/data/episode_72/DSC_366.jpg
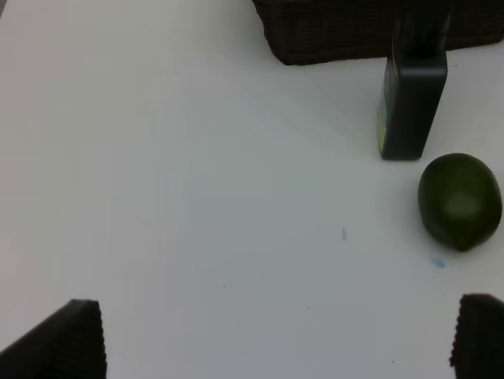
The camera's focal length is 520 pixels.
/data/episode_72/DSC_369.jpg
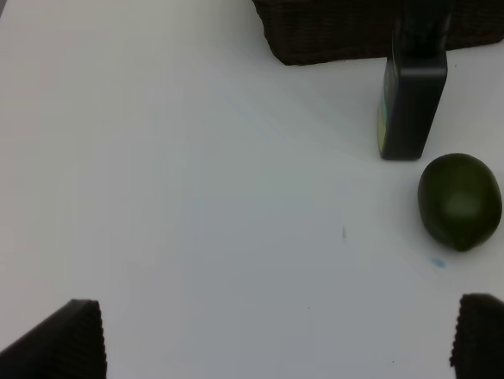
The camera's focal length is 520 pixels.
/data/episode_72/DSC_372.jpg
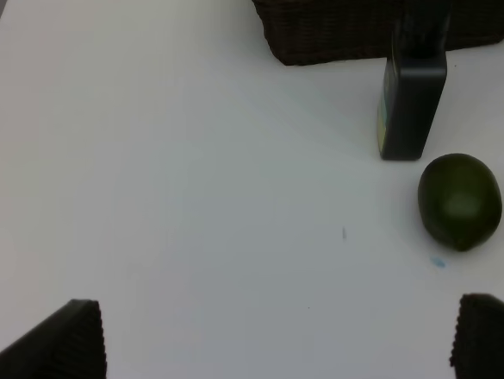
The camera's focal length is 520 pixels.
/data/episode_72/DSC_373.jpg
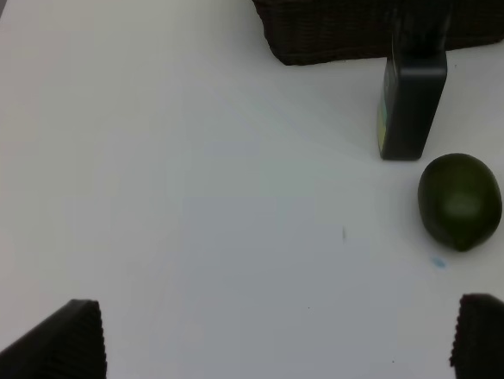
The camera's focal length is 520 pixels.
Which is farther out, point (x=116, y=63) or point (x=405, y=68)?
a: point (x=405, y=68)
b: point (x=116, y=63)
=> b
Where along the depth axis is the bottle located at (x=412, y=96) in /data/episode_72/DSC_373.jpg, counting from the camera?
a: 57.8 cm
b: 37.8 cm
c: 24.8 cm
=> b
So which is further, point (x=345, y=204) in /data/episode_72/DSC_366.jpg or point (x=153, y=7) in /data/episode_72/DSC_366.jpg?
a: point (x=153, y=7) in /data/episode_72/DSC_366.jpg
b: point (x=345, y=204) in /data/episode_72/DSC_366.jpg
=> a
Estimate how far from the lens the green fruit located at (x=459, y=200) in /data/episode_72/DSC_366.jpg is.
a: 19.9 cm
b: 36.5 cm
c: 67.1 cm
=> b
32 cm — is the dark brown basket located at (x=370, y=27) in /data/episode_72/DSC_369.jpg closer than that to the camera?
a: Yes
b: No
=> b
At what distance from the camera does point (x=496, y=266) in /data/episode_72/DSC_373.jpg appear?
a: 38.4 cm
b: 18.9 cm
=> a
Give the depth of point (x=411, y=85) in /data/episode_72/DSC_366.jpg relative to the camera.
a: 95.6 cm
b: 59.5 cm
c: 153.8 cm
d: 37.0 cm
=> d
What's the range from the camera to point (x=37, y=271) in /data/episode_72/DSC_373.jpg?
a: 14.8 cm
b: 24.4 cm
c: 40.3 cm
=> c
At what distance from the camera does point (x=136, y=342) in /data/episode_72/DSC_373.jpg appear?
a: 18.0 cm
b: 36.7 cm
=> b
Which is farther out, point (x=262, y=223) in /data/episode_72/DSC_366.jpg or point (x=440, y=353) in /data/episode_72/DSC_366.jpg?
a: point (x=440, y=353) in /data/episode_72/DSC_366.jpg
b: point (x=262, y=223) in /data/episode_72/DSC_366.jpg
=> b
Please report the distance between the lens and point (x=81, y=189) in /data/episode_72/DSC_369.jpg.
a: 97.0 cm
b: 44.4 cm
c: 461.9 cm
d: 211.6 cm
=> b
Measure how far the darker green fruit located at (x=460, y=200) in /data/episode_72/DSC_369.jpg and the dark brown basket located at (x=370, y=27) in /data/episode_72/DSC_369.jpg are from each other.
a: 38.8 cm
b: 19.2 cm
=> b
